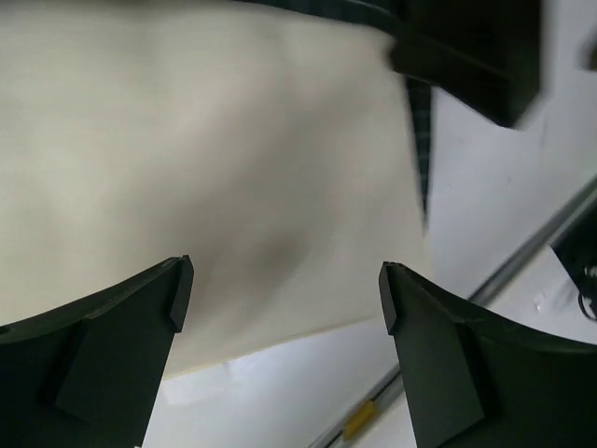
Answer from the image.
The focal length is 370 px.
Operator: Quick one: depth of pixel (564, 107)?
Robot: about 13.2 inches
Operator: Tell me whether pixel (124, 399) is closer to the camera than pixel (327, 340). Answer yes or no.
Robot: yes
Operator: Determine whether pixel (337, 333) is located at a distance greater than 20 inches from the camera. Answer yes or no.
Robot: no
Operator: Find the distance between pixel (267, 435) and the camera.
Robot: about 11.8 inches
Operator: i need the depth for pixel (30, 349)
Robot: about 2.6 inches
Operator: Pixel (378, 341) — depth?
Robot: about 12.4 inches
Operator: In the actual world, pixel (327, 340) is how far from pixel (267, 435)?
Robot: about 3.7 inches
